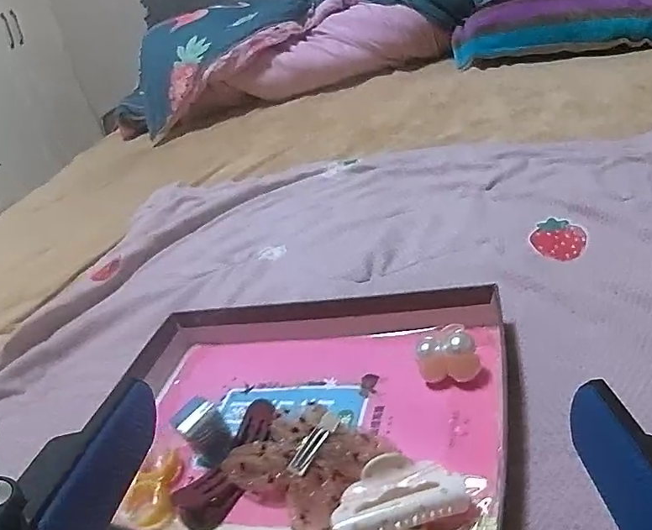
How far from the camera would you say pixel (354, 399) is?
[A] 19.7 centimeters [B] 68.7 centimeters [C] 36.8 centimeters
C

How far from the camera would you say pixel (603, 349) is?
[A] 32.4 centimeters [B] 17.2 centimeters [C] 9.1 centimeters
A

How far from the camera would you say pixel (52, 87) is?
[A] 249.1 centimeters [B] 447.7 centimeters
A

How far from the camera would you say pixel (150, 186) is?
[A] 105.9 centimeters [B] 66.7 centimeters
A

How far from the camera would you say pixel (514, 200) is?
[A] 54.0 centimeters [B] 32.8 centimeters
A

